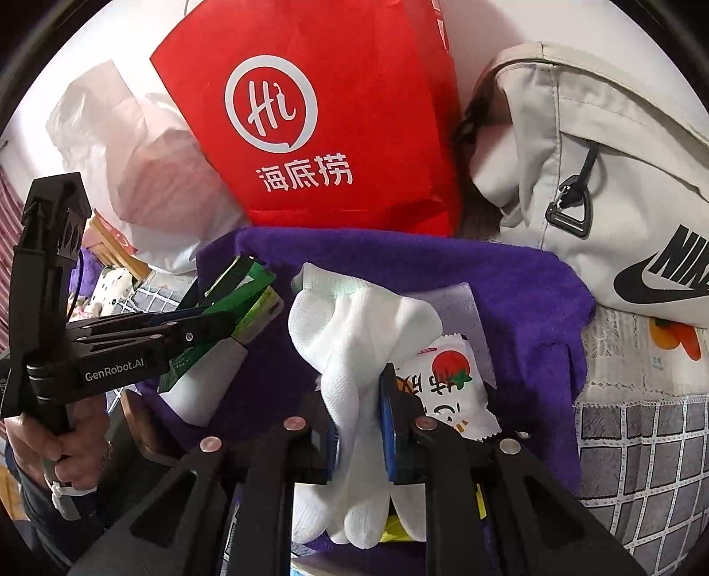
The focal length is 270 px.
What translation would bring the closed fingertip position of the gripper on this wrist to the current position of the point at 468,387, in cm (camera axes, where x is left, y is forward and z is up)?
(-5.6, 0.3, -0.9)

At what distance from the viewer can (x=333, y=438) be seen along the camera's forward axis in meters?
0.078

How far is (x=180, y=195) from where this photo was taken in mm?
247

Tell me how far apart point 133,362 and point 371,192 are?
18.8 centimetres

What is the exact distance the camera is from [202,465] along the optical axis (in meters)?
0.055

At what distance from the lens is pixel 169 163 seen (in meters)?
0.228

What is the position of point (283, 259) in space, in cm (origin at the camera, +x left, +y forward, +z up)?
(7.5, 26.1, 4.1)

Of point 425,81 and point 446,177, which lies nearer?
point 425,81

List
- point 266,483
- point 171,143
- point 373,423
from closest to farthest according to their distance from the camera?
point 266,483 → point 373,423 → point 171,143

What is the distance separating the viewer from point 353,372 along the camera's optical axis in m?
0.103

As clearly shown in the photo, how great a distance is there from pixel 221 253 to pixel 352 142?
0.196 meters

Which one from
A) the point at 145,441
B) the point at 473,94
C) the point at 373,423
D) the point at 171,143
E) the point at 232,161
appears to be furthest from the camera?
the point at 171,143

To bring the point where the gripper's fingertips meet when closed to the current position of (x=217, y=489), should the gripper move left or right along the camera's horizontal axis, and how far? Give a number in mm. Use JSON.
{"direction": "left", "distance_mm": 37}

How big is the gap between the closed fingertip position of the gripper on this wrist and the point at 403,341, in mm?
26

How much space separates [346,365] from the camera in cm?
10.2

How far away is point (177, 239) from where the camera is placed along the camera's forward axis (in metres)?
0.270

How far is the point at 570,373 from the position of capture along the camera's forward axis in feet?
0.380

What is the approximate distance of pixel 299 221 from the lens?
0.253 m

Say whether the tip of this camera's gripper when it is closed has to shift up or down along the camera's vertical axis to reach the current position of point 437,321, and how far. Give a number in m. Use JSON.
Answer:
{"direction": "up", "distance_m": 0.026}

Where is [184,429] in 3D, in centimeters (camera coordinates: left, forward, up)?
(13.4, 16.0, -9.7)

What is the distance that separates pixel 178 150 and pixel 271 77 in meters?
0.200

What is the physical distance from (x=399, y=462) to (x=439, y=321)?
3.48 inches

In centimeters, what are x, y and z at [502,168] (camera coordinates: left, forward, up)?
(-10.2, 15.9, 9.6)

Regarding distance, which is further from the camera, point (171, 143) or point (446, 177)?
point (171, 143)

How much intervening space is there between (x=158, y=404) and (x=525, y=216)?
32.6 cm

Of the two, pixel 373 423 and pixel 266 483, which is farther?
pixel 373 423

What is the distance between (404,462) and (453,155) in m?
0.193
